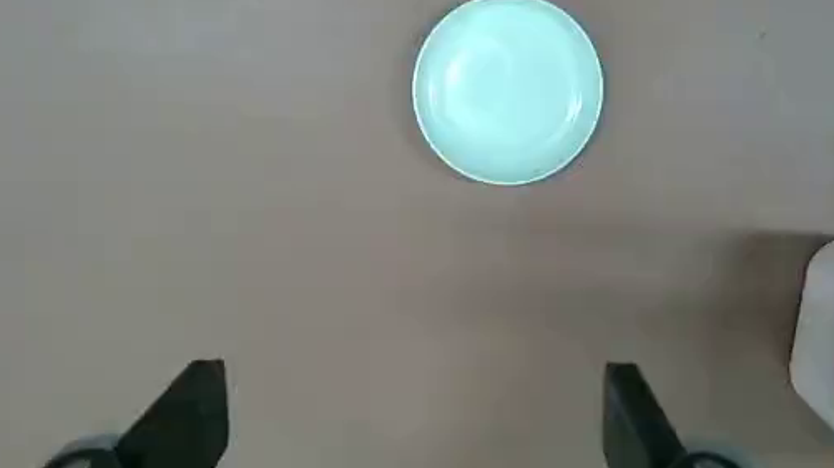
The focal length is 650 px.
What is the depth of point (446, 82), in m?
0.679
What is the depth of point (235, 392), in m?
0.716
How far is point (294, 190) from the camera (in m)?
0.700
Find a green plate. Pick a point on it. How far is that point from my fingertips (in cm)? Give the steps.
Where the fingertips would meet: at (418, 372), depth: about 15.6 cm
Green plate: at (507, 75), depth: about 68.4 cm
Forward = object depth - fingertip depth = 68.4 - 15.6 = 52.8 cm
Right of the fingertips: about 6.6 cm
Down from the fingertips: about -14.4 cm
Distance = sqrt(forward^2 + right^2 + down^2) = sqrt(52.8^2 + 6.6^2 + (-14.4)^2) = 55.1 cm
